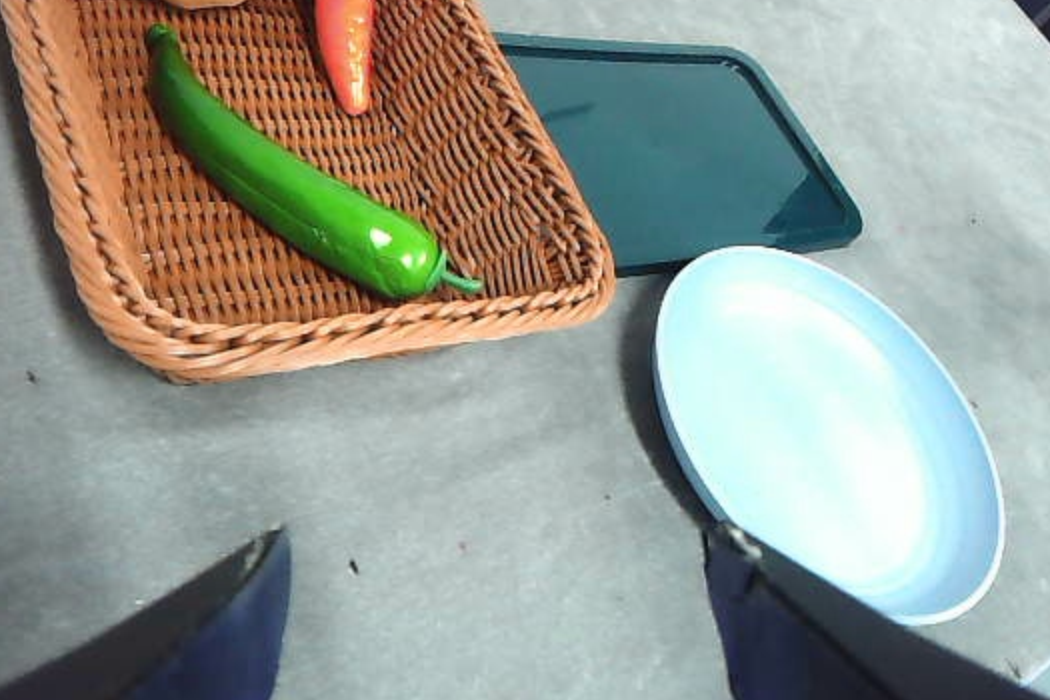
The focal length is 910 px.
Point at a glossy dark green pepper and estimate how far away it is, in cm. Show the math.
Location: (291, 195)
Edges: (151, 75), (430, 293)
Size in the image = sqrt((430 - 151)**2 + (293 - 75)**2) = 354 px
Physical size ~ 14.0 cm
Depth = focal length * physical size / size in the image = 910 * 14.0 / 354 = 36.0 cm
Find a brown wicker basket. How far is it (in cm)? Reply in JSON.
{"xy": [509, 191], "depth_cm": 38.2}
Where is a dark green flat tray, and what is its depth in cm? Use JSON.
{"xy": [679, 139], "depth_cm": 53.5}
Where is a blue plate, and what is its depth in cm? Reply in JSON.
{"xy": [829, 427], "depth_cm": 45.7}
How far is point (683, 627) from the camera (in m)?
0.357
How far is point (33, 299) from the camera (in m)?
0.311
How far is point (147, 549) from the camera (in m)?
0.284
